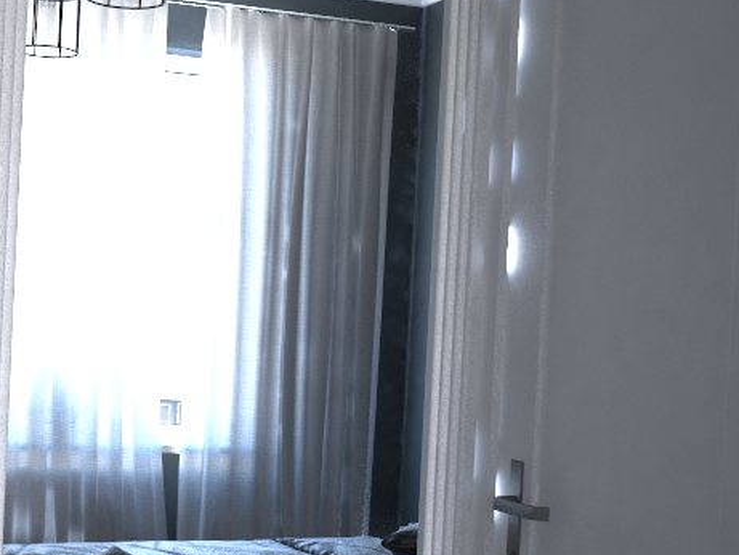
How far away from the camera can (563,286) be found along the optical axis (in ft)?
8.04

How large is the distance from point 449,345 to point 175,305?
412cm

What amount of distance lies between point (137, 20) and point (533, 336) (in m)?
4.03

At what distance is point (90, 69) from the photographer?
238 inches

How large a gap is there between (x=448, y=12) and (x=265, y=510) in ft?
13.1

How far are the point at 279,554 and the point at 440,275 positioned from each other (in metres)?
2.37

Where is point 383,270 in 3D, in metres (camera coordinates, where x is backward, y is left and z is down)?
(-6.86, -0.07, -0.03)

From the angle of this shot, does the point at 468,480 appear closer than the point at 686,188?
No

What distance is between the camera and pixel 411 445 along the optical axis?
682 cm

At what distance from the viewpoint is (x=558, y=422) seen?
2.44 meters

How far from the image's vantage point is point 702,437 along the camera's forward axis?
6.88 ft

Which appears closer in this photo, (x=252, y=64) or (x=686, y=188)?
(x=686, y=188)

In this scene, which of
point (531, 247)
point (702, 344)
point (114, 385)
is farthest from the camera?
point (114, 385)

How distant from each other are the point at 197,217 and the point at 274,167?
42 centimetres

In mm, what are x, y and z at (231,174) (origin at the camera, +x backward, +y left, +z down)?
(-6259, 608, -455)

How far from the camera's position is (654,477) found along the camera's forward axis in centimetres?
219

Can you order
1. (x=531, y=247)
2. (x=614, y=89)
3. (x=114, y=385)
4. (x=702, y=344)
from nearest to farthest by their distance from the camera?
1. (x=702, y=344)
2. (x=614, y=89)
3. (x=531, y=247)
4. (x=114, y=385)

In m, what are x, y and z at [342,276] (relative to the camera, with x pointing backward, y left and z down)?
(-6.48, 0.13, 0.00)

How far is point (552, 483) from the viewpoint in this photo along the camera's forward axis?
244 centimetres

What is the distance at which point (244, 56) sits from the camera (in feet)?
20.8

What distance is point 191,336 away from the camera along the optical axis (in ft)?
20.4

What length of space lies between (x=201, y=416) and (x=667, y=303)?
4242 mm

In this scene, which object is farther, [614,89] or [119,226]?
[119,226]
